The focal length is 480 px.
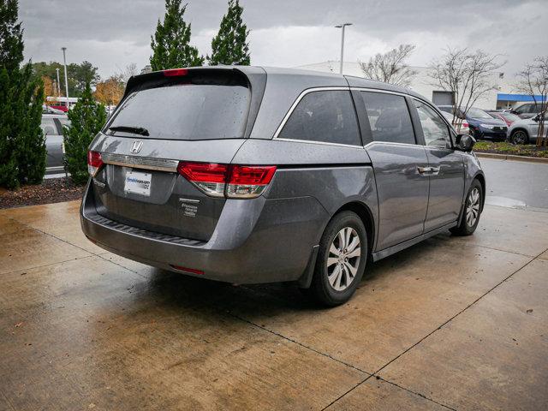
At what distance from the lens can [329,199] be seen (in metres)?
3.36

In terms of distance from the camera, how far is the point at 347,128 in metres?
3.73

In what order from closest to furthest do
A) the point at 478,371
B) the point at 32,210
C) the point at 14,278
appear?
the point at 478,371 → the point at 14,278 → the point at 32,210

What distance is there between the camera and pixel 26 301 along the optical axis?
3.73 metres

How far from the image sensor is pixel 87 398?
2504 millimetres

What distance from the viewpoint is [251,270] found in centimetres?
304

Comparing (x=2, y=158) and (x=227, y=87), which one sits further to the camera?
(x=2, y=158)

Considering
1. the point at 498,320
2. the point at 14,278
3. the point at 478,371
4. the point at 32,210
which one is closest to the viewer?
the point at 478,371

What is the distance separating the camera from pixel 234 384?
264 centimetres

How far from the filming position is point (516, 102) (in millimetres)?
54406

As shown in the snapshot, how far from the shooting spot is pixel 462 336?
3.26m

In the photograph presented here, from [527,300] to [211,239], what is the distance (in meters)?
2.66

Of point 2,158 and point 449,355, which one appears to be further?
point 2,158

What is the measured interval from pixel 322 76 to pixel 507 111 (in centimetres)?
2651

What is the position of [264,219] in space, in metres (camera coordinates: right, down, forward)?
(-0.06, 0.09, 2.97)

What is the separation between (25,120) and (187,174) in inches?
253

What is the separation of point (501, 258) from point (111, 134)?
3.99 m

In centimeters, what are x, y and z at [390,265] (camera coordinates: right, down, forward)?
(116, 60, 479)

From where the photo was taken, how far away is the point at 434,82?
152 feet

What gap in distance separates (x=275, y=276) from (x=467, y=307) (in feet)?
5.29

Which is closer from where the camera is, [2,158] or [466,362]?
[466,362]

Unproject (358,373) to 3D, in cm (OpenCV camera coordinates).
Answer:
(49, 97, 278)

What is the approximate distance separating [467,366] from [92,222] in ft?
9.08
